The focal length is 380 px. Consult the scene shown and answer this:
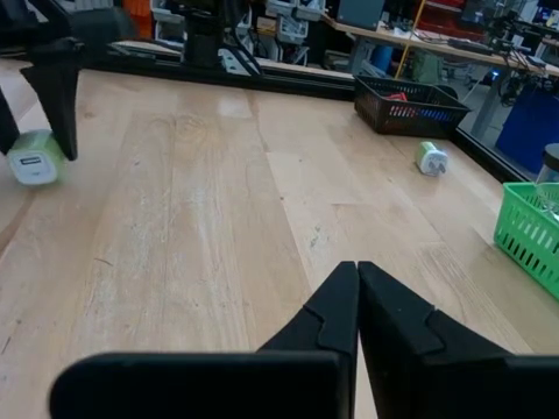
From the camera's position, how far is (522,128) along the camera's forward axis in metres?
2.749

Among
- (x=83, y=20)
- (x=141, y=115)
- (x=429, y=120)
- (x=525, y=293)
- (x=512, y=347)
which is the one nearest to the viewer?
(x=512, y=347)

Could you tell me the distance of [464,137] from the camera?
530 mm

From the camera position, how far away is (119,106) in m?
0.454

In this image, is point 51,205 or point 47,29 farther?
point 51,205

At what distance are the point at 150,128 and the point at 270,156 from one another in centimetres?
13.2

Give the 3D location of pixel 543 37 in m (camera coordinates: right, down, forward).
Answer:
(2.785, -1.822, 3.694)

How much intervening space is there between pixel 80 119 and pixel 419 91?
1.585ft

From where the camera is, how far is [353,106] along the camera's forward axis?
60.6cm

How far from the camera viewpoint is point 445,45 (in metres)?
2.113

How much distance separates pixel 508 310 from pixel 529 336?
2.4 cm

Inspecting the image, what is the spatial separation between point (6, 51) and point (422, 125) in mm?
463

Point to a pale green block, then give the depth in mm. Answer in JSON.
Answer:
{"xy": [34, 160], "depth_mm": 290}

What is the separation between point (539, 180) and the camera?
29.6 centimetres

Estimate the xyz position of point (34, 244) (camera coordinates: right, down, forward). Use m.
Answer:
(-0.155, 0.023, 0.256)

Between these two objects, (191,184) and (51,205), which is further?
(191,184)

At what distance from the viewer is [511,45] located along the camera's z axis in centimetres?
231.9

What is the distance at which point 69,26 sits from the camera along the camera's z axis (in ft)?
0.869
